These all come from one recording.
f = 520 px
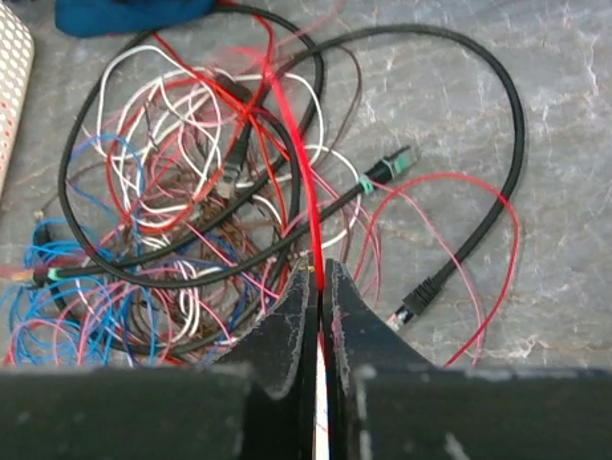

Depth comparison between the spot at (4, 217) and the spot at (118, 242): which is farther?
spot at (4, 217)

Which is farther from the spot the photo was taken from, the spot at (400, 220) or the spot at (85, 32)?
spot at (85, 32)

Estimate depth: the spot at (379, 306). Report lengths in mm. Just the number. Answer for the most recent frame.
324

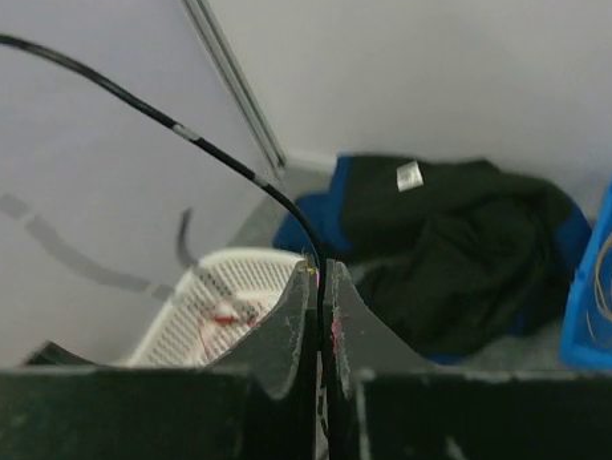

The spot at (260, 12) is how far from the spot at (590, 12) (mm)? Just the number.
485

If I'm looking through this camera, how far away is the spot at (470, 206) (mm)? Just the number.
636

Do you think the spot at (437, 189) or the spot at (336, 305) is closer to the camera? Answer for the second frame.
spot at (336, 305)

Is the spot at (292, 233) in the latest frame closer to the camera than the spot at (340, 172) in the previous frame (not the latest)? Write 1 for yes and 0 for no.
0

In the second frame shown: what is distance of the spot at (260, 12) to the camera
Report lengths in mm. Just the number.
813

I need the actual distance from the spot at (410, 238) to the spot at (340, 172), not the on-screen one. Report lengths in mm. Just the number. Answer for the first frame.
70

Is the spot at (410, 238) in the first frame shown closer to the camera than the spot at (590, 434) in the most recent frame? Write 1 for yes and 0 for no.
0

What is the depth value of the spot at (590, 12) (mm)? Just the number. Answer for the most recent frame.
536

